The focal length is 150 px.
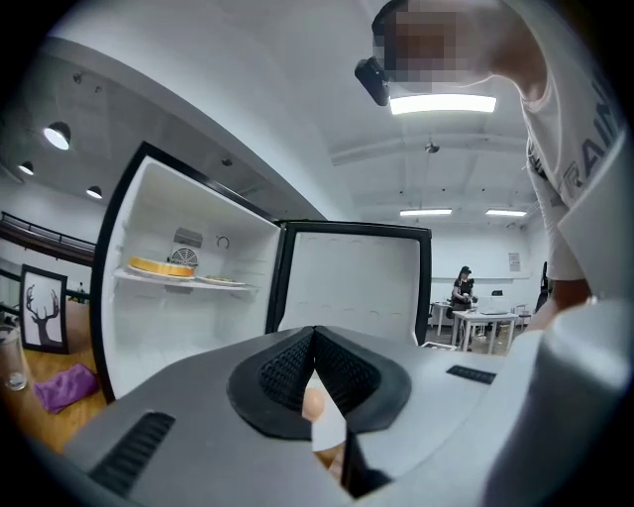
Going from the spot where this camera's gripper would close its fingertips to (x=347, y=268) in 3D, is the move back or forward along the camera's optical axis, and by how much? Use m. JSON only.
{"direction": "forward", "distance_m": 0.271}

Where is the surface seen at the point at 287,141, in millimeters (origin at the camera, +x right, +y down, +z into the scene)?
(-333, -1454, 1648)

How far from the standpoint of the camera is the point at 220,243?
479mm

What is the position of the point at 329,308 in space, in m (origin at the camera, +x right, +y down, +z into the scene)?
(0.041, 0.142, 0.372)

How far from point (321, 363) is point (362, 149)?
3231mm

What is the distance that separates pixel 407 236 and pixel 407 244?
0.071 feet

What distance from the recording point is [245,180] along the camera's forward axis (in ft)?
9.442

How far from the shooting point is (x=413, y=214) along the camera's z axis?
314.8 cm

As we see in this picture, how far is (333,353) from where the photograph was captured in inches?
3.24

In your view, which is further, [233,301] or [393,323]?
[233,301]

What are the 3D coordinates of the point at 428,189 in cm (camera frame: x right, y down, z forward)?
(275.6, -154.2, 291.6)

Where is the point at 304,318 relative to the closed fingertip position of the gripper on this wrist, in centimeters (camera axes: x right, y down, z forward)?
(-3.2, 11.8, 26.7)

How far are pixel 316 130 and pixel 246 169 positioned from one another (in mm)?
1506

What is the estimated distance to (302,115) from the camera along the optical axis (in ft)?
5.981

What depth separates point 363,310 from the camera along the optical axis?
0.351 meters

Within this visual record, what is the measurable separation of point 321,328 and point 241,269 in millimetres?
455

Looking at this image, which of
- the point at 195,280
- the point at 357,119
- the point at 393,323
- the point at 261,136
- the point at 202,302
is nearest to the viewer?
the point at 195,280

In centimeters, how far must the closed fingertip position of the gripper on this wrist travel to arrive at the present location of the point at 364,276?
28.4

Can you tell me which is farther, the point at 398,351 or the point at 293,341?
the point at 293,341

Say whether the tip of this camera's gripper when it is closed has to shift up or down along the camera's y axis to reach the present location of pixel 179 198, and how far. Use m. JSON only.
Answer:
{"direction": "up", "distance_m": 0.178}

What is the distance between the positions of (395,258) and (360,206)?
423.7 cm

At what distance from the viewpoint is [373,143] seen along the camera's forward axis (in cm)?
226.4

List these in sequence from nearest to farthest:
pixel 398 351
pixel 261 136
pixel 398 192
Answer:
pixel 398 351 < pixel 261 136 < pixel 398 192

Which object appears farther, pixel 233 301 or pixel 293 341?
pixel 233 301

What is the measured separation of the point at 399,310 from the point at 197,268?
1.941 ft

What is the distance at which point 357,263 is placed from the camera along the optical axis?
1.238 ft

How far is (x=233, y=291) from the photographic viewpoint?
18.82 inches
